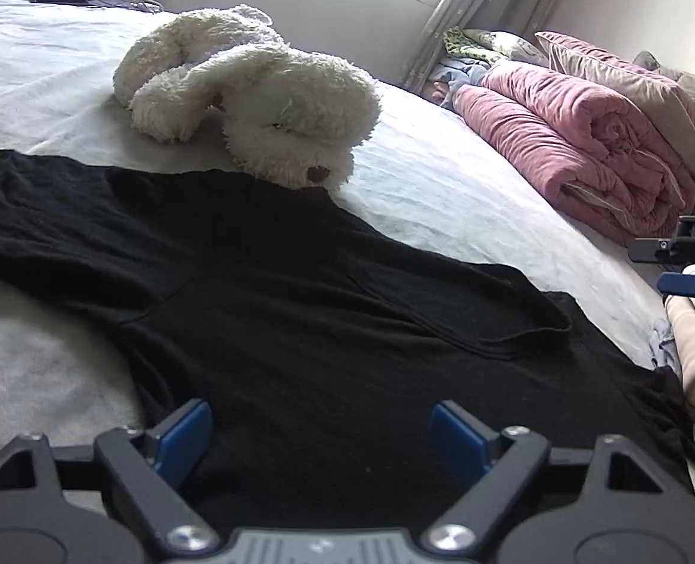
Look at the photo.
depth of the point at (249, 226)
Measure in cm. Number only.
25.9
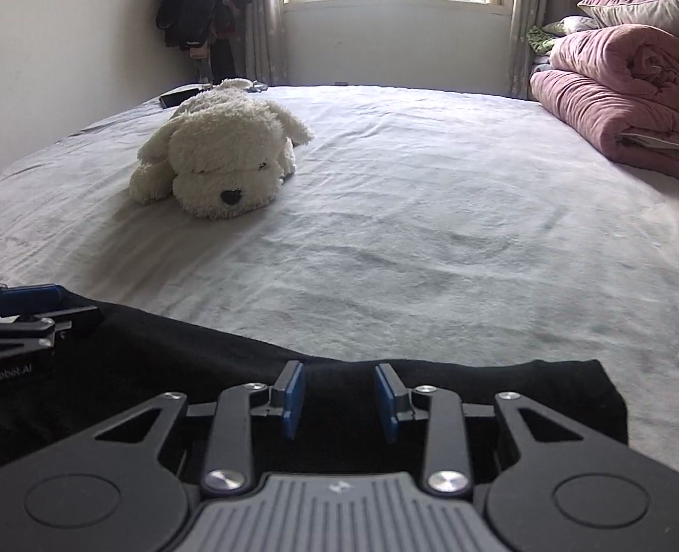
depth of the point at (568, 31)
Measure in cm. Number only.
119.9
